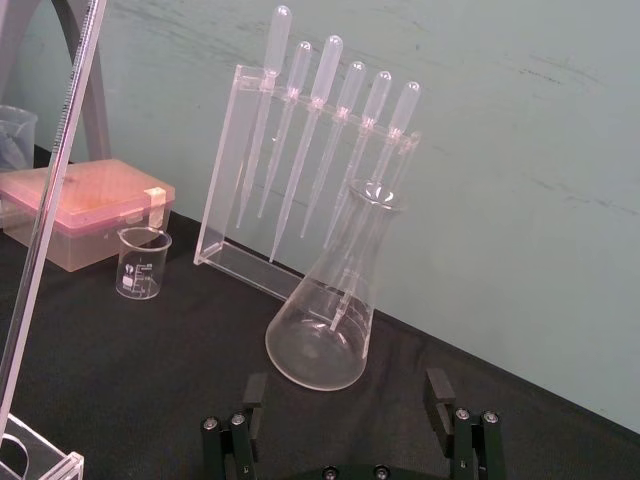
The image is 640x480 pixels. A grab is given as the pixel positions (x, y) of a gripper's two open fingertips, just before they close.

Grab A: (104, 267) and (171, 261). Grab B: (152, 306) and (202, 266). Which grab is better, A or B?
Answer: A

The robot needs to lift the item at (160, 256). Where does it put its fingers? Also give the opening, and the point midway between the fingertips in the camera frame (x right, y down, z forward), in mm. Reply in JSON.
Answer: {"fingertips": [[100, 263], [179, 271]], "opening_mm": 61, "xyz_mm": [-152, 18, 327]}

